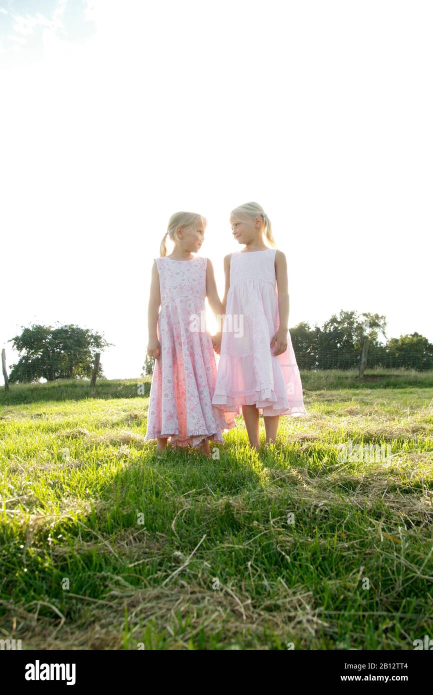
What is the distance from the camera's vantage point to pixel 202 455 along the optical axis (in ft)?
10.7

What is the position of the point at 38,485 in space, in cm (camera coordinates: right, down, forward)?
(-99, 77, 235)

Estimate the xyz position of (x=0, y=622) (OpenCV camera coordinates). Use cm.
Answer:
(-70, 89, 136)

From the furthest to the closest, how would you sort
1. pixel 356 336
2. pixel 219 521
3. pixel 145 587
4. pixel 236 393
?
pixel 356 336, pixel 236 393, pixel 219 521, pixel 145 587

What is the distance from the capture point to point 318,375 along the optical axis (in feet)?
48.5

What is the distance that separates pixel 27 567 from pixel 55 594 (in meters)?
0.20

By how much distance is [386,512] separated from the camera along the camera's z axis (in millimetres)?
2062

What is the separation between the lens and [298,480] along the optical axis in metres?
2.45

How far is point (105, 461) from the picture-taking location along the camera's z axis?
2965mm

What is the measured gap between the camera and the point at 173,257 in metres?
3.67

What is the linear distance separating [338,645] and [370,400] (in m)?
7.35

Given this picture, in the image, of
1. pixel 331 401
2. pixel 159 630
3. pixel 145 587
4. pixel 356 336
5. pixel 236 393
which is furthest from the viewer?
pixel 356 336

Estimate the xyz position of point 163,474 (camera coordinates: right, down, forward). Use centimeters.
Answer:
(-33, 79, 262)

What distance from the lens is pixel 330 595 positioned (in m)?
1.45

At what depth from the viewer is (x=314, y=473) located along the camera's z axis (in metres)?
2.65

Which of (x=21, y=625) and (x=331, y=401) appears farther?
(x=331, y=401)

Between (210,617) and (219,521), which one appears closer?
(210,617)

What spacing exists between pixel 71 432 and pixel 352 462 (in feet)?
8.93

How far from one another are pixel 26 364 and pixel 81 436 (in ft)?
65.2

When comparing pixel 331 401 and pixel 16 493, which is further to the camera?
pixel 331 401

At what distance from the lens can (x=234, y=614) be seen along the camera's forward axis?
1342mm

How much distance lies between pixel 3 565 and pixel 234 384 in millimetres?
2160

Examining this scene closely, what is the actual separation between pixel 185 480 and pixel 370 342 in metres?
21.1
